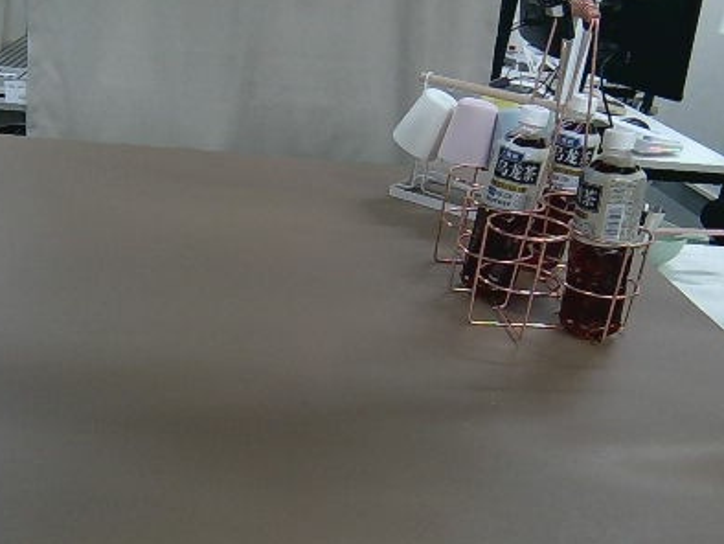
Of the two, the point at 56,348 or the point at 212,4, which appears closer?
the point at 56,348

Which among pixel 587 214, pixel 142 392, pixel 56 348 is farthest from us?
pixel 587 214

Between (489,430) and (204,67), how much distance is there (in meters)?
1.440

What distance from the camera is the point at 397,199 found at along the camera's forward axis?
1.304 m

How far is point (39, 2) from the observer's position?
1.858 m

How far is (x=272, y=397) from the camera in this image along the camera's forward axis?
728 millimetres

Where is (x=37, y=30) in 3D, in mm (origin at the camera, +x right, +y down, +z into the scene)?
(-719, -536, 1876)

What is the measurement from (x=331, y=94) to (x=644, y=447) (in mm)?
1435

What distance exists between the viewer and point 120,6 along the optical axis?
1881 mm

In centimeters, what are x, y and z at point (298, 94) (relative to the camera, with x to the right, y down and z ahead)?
(-14.9, -41.2, 200.4)

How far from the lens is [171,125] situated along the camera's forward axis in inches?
77.87

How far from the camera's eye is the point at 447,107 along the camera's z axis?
1.227m

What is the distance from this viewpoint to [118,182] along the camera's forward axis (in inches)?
48.14

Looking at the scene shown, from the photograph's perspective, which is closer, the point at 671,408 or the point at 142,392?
the point at 142,392

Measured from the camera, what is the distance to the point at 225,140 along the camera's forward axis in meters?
2.009

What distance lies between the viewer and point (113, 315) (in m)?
0.837

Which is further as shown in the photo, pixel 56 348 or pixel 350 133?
pixel 350 133

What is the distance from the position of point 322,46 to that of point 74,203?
99.1 cm

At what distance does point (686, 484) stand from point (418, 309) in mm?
342

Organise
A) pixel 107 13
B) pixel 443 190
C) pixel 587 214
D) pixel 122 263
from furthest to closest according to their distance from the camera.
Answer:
pixel 107 13 → pixel 443 190 → pixel 122 263 → pixel 587 214

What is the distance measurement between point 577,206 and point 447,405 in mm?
279

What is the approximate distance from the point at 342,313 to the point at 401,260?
0.194m

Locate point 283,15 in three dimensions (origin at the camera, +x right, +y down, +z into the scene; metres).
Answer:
(-0.177, -0.574, 1.940)
